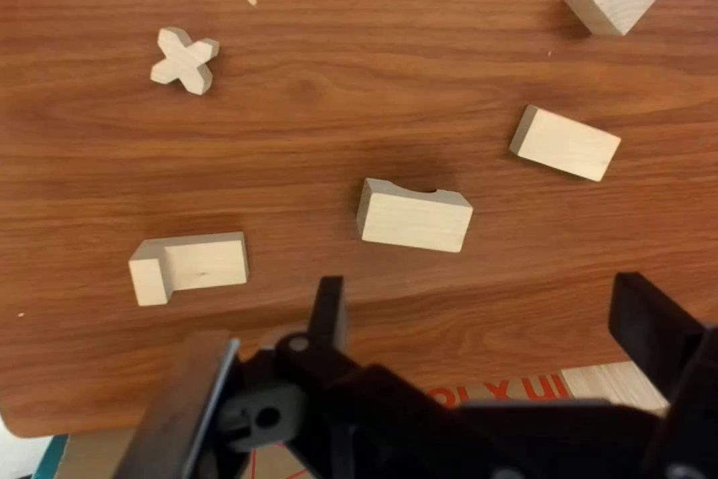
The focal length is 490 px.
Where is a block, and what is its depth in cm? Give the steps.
Pixel: (556, 142)
Endpoints: (517, 128), (610, 161)
Size in the image = sqrt((610 - 517)^2 + (161 - 128)^2) = 99 px
Actual size ≈ 6.2 cm
Depth = focal length * actual size / size in the image = 490 * 6.2 / 99 = 30.7 cm
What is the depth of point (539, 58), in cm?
29.2
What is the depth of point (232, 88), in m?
0.27
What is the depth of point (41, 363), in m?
0.33
